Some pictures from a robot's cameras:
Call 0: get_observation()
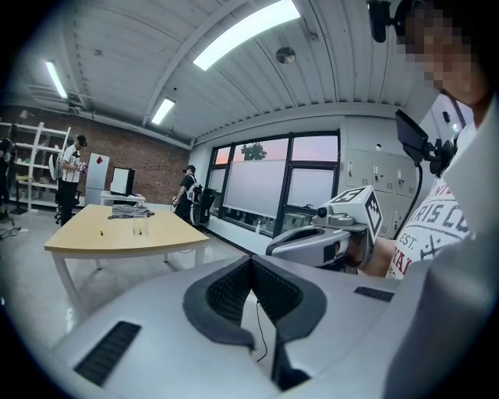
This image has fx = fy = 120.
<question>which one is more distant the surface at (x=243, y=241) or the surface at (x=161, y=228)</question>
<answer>the surface at (x=243, y=241)</answer>
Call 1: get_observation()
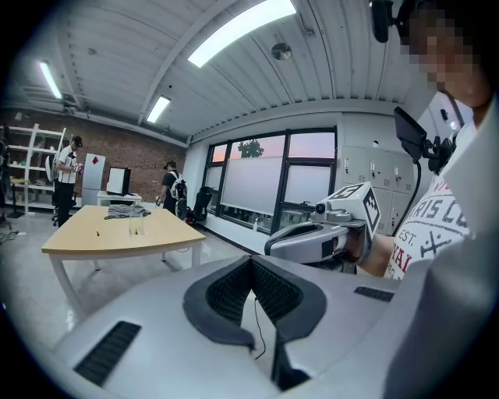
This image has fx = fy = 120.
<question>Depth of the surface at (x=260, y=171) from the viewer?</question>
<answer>2.61 m</answer>
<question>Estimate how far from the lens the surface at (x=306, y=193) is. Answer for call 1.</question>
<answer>2.06 m</answer>
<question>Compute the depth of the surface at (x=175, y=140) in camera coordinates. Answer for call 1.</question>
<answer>3.47 m</answer>
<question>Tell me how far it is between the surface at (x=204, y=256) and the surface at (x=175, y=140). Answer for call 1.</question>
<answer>3.91 m</answer>
